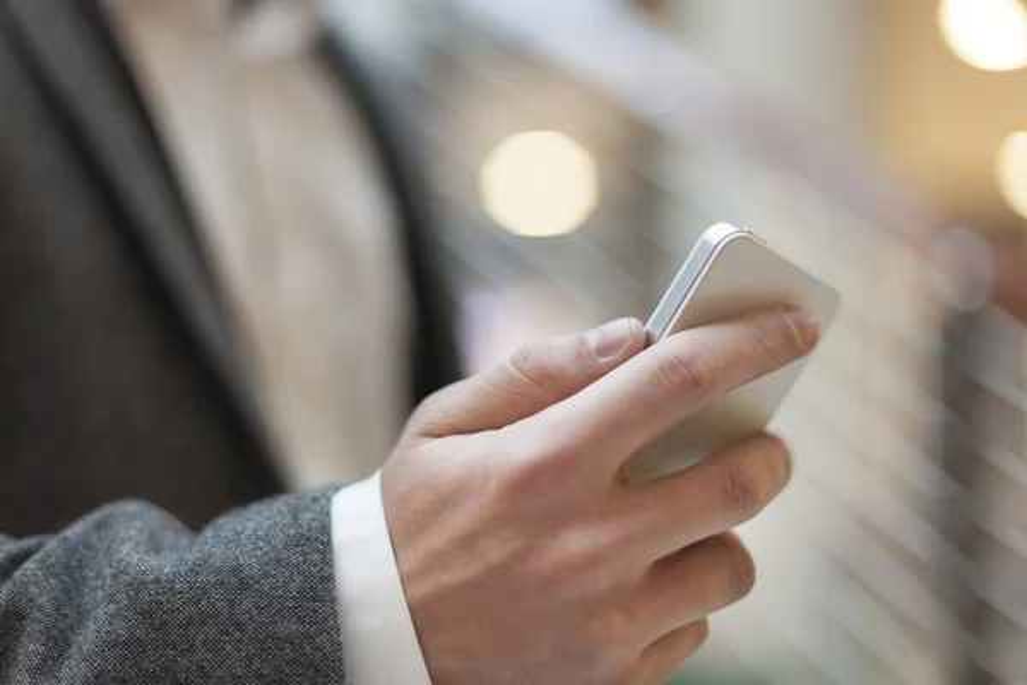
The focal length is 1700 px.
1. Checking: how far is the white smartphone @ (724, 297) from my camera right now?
49.7 cm
